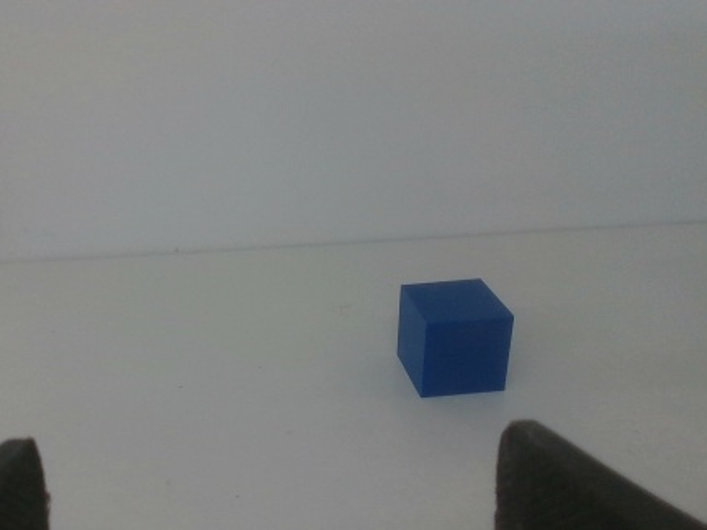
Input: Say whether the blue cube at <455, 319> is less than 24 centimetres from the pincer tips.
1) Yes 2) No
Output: 2
